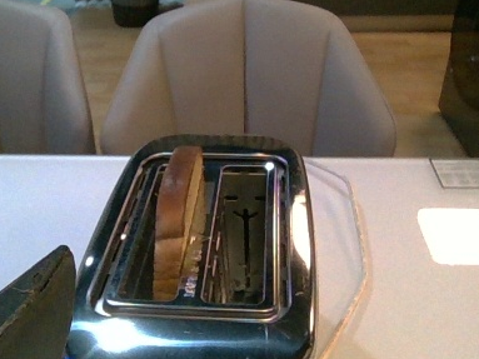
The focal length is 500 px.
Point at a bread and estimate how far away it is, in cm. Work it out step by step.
Pixel: (183, 178)
Opposite edges: (155, 218), (191, 226)
Size in the image = sqrt((191 - 155)^2 + (226 - 218)^2) = 37 px
Physical size ≈ 2.3 cm
Depth = focal length * physical size / size in the image = 500 * 2.3 / 37 = 31.1 cm
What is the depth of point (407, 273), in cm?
56.0
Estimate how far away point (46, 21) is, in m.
0.915
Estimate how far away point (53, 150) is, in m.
0.945
